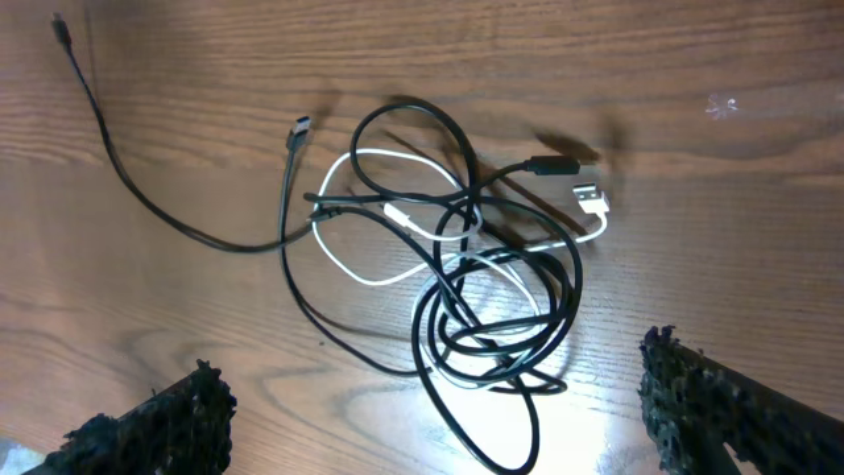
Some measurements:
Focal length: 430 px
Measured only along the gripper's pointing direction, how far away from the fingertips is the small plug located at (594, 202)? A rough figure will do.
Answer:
15 cm
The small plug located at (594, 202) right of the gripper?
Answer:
Yes
